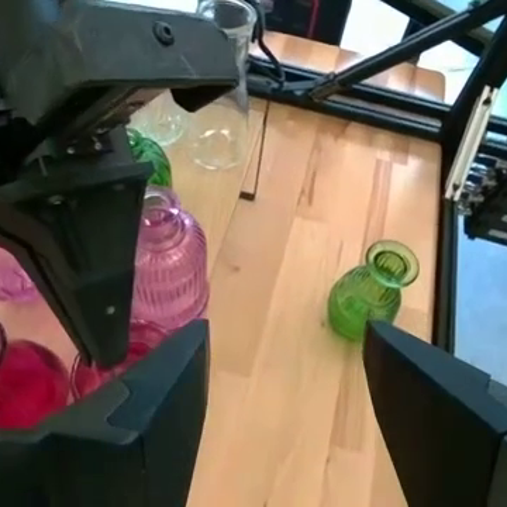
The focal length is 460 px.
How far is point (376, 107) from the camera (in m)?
0.710
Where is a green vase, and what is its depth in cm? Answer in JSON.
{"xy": [366, 293], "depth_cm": 44.8}
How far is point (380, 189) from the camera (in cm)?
64.2
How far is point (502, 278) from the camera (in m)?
1.542
